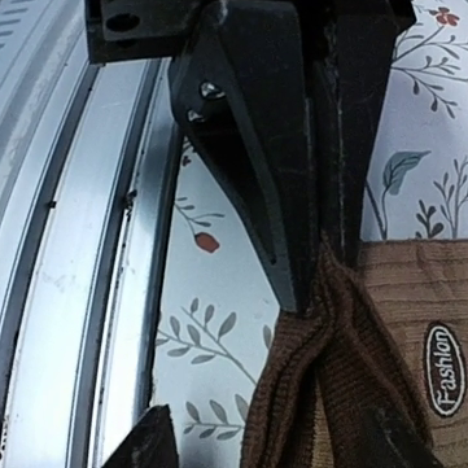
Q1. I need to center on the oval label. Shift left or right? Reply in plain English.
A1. In the photo, the oval label is found to the right of the gripper.

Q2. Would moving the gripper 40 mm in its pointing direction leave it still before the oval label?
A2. No.

